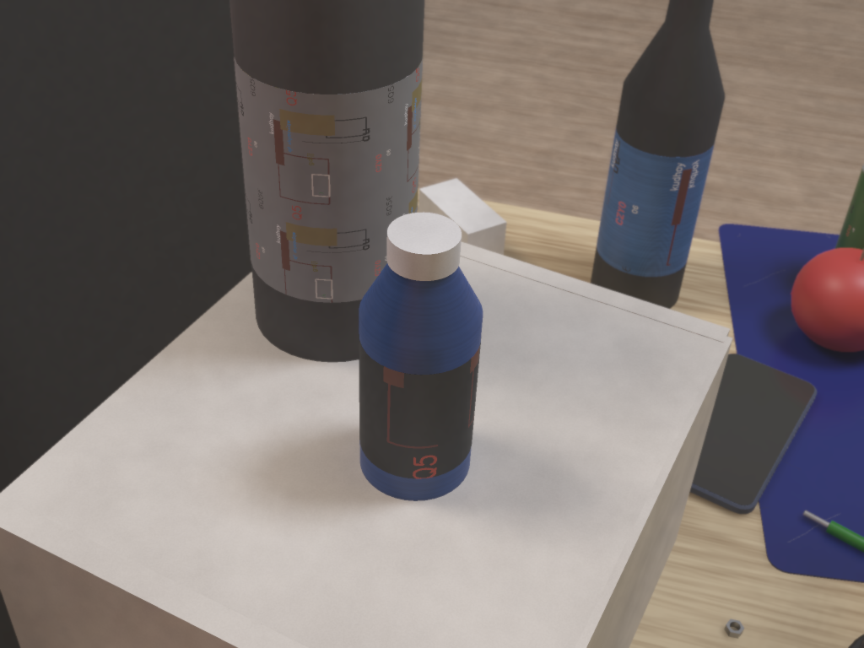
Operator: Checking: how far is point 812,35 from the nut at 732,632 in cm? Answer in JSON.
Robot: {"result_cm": 310.6}
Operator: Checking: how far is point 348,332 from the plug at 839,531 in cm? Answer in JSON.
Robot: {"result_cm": 36.8}
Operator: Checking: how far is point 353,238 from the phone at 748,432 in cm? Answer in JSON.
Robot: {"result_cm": 38.6}
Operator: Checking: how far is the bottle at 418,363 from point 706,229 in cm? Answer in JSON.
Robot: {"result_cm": 214.5}
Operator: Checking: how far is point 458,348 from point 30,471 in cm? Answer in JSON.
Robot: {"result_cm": 21.3}
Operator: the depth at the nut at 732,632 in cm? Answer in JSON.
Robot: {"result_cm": 64.0}
